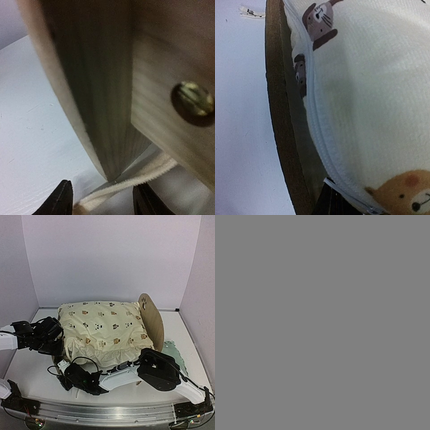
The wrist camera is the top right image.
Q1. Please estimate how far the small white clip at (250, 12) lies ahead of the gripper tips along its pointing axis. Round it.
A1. 27 cm

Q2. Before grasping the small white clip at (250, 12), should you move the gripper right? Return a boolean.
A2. false

